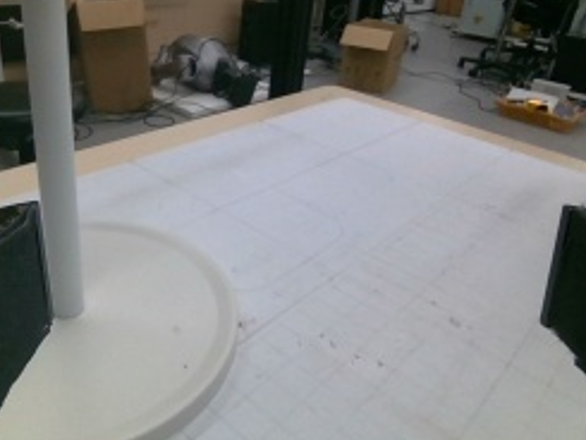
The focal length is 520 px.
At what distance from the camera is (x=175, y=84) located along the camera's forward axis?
2.70 meters

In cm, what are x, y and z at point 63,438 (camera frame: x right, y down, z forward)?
(-10.6, 10.1, 23.4)

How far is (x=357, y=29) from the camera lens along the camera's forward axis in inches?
121.85

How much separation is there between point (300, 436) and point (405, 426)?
5.8cm

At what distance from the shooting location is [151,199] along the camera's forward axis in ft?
1.50

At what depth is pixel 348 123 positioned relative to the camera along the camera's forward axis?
697 millimetres

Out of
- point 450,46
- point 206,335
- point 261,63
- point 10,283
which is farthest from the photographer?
point 450,46

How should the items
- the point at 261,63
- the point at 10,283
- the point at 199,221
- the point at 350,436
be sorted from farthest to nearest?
the point at 261,63
the point at 199,221
the point at 350,436
the point at 10,283

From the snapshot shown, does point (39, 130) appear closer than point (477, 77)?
Yes

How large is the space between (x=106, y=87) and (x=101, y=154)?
6.573 ft

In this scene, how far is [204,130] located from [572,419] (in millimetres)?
461

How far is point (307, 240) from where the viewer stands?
43.3cm

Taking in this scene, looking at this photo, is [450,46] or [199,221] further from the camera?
[450,46]

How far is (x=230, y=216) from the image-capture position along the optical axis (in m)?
0.45

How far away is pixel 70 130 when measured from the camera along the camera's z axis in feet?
0.83

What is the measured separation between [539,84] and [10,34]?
2981mm

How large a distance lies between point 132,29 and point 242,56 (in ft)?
4.30

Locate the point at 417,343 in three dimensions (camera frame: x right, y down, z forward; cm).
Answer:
(7.8, 7.8, 34.4)

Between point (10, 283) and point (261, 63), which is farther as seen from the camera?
point (261, 63)

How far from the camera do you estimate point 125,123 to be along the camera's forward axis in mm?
2333

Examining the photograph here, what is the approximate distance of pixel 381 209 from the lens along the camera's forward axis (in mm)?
498

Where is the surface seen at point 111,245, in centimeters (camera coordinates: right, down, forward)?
(-13.3, 1.8, 36.9)

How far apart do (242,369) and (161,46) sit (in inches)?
117.82
